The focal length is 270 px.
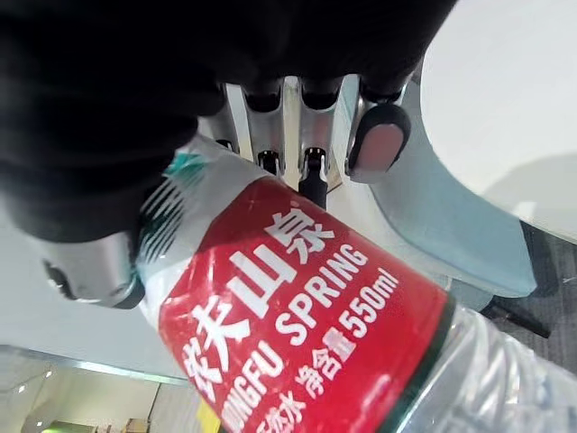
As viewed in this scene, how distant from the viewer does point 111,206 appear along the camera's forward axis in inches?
2.38

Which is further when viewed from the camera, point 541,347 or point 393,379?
point 541,347

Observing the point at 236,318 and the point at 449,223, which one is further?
the point at 449,223

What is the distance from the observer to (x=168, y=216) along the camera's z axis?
3.37 inches

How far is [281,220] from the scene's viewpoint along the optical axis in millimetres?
83

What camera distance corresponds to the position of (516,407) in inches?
2.47

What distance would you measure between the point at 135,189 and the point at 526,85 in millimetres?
296

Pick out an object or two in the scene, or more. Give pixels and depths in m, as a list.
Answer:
- bottle [297, 307]: 0.071 m

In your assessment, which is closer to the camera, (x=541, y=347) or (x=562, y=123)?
(x=562, y=123)

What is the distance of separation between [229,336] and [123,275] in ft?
0.13

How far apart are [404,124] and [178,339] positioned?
10.0cm

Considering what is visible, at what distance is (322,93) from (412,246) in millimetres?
387

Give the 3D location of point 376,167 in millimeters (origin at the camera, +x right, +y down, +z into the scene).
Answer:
(39, -24, 111)

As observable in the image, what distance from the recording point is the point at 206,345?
76 mm

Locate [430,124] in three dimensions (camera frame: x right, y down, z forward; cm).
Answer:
(17.0, -11.7, 30.9)

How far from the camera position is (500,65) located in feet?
0.80

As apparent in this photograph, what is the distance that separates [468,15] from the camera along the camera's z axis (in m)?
0.31

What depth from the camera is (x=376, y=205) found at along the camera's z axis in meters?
0.45
